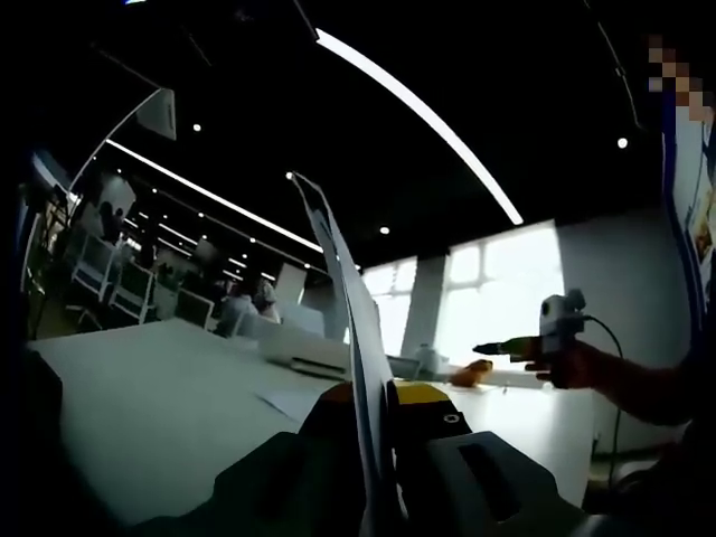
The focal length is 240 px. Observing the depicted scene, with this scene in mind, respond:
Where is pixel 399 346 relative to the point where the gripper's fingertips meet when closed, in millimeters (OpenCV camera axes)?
(329, 1139, 3403)

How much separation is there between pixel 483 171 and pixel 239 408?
2278 millimetres

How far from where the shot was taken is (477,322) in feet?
8.791

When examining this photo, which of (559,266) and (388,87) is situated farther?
(559,266)

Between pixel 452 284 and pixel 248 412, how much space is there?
3.263 meters

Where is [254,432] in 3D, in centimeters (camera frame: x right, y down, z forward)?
(-13.2, 17.3, 18.0)

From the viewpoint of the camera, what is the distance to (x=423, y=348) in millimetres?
2511

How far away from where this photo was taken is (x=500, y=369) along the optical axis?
2.187 metres

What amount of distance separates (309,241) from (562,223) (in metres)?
4.220

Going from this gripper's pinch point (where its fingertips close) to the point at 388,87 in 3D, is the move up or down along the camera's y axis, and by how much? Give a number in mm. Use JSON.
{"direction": "up", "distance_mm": 1385}

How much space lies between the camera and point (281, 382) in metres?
0.485

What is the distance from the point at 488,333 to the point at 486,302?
40.4cm

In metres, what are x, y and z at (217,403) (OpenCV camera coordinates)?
(-0.201, 0.167, 0.207)

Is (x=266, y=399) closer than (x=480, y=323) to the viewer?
Yes

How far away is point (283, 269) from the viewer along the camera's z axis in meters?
5.518

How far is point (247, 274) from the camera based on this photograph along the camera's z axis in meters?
4.884

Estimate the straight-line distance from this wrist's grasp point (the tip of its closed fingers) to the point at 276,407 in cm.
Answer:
27.6

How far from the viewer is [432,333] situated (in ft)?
10.340

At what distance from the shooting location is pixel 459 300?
3.043 meters

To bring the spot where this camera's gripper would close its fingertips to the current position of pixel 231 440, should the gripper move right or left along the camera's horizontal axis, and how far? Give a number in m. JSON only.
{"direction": "left", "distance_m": 0.133}

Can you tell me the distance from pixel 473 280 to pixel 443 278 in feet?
1.785

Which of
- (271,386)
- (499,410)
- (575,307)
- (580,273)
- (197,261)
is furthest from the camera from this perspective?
(197,261)

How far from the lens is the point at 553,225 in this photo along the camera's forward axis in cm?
225.8

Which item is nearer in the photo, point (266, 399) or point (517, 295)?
point (266, 399)

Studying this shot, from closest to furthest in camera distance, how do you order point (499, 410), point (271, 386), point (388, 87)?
point (271, 386)
point (499, 410)
point (388, 87)

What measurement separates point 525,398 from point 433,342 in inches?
87.14

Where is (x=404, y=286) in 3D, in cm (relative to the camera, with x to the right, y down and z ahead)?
(44.0, 30.1, 406.2)
